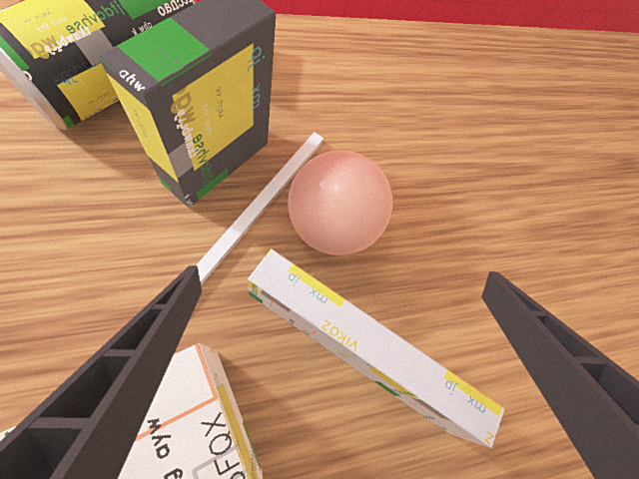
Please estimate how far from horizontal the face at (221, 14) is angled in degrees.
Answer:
0 degrees
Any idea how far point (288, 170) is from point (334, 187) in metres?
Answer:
0.08 m
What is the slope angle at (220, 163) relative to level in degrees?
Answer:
90 degrees
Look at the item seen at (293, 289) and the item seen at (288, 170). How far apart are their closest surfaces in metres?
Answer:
0.03 m
